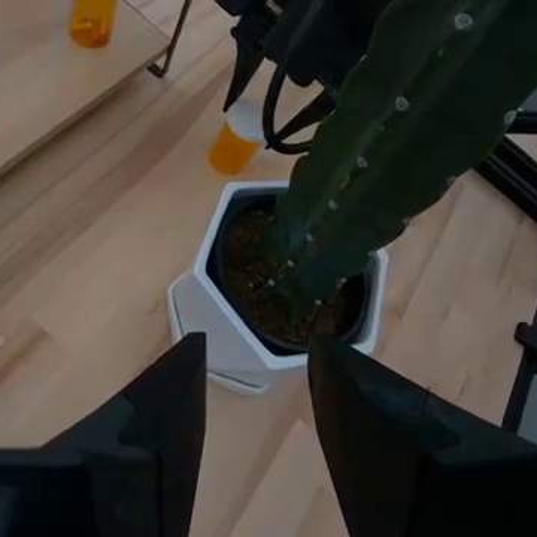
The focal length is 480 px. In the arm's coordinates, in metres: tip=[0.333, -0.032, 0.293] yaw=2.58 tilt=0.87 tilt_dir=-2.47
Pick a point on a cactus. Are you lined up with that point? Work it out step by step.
Cactus: at (463, 54)
Where the gripper would land if lowered vertically: (89, 462)
Error right in the image ≈ 0.067 m
Error up in the image ≈ 0.104 m
Image right, in the arm's axes = (cos(yaw), sin(yaw)) = (cos(2.58), sin(2.58)) = (-0.846, 0.533)
Image up, in the arm's axes = (-sin(yaw), cos(yaw)) = (-0.533, -0.846)
Move = error right · image right + error up · image up = 0.067 · (-0.846, 0.533) + 0.104 · (-0.533, -0.846) = (-0.112, -0.052) m
New position = tip + move = (0.333, -0.032) + (-0.112, -0.052) = (0.221, -0.084) m
Length of the move = √((-0.112)² + (-0.052)²) = 0.123 m
Lined up (within 0.02 m)? 0.123 ≥ 0.02, so no
